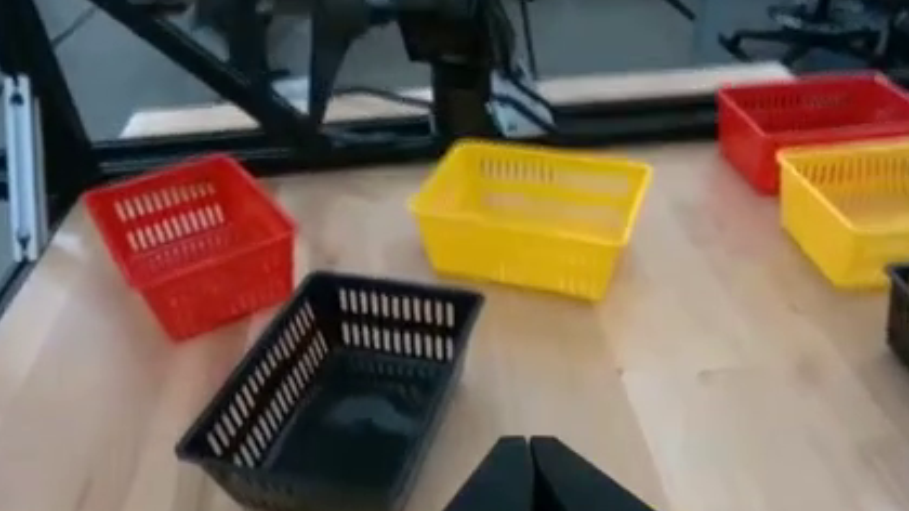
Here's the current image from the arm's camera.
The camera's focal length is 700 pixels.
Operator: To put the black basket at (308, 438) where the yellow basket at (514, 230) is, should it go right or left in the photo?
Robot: right
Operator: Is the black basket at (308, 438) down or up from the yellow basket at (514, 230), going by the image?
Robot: down
